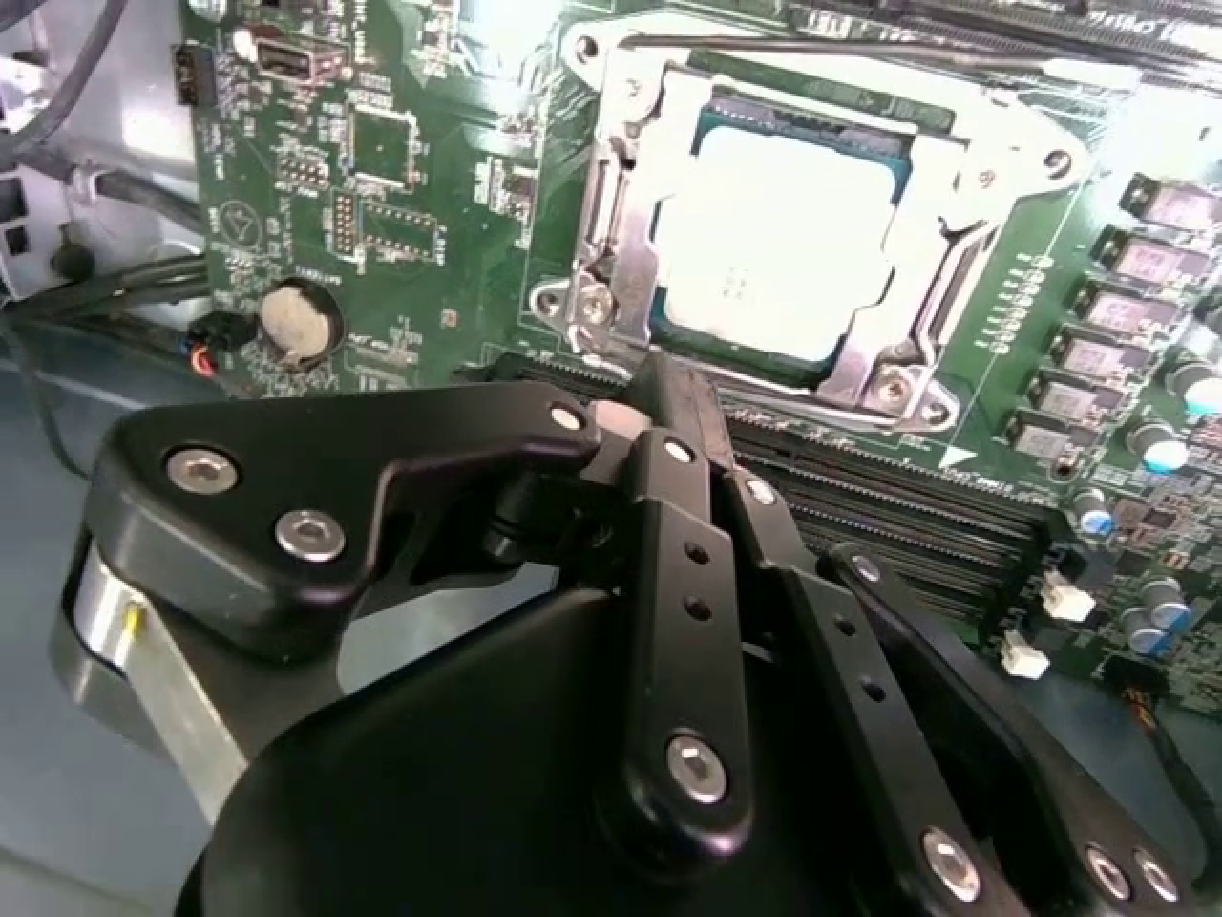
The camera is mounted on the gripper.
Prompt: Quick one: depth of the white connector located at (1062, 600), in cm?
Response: around 17.0 cm

